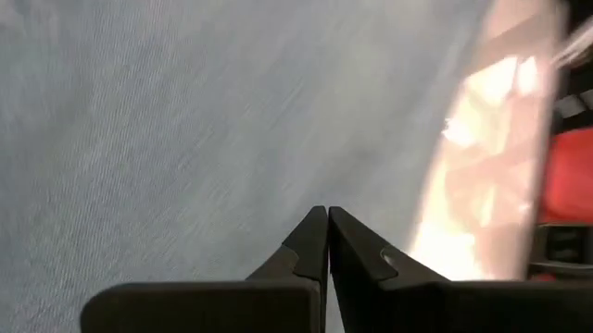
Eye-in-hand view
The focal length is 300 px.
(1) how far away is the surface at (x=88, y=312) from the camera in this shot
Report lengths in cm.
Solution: approximately 3.6 centimeters
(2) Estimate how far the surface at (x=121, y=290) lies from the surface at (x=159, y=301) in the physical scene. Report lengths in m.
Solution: approximately 0.005 meters
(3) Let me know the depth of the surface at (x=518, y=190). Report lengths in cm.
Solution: approximately 31.0 centimeters
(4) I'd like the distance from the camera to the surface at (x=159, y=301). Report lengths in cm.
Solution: approximately 3.5 centimeters
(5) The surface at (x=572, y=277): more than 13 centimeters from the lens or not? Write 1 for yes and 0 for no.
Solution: 1
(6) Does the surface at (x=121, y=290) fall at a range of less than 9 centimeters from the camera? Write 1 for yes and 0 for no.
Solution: 1
